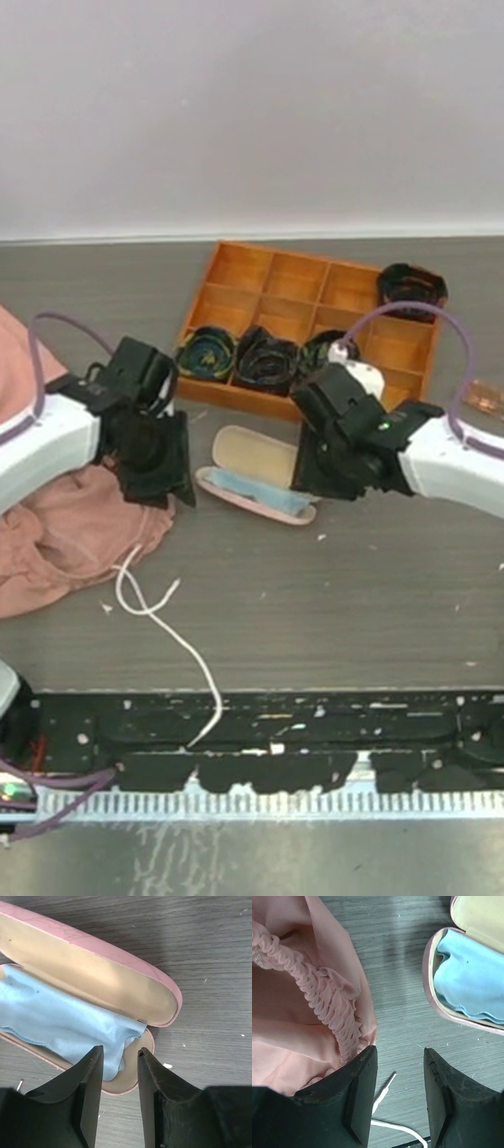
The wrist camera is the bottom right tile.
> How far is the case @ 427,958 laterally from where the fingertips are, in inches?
0.7 in to the right to line up with the case @ 427,958.
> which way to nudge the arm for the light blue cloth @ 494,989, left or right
Easy: right.
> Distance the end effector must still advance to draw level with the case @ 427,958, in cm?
3.1 cm forward.
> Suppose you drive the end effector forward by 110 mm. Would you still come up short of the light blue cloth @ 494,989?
no
